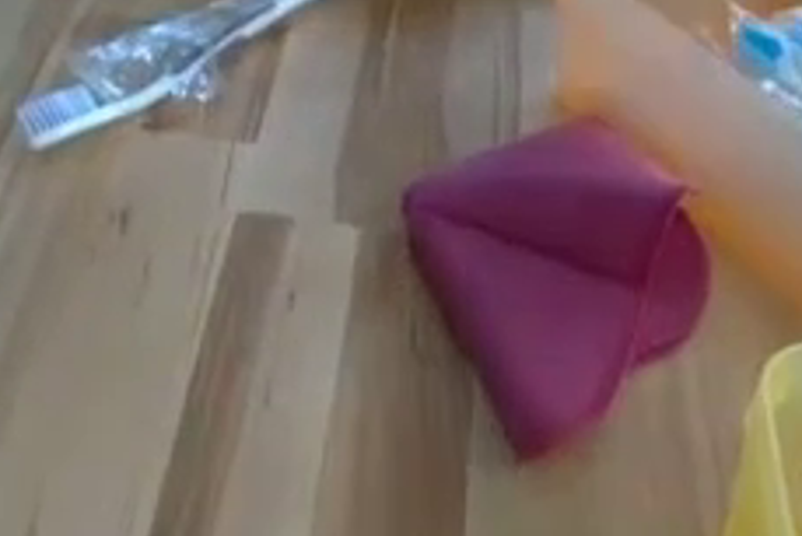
Verify: width of the magenta cloth at (558, 243) > 6.3 inches?
Nope.
how far away is the magenta cloth at (558, 243) from the camera in this shot
Answer in a sentence.
It's 15.6 inches away.
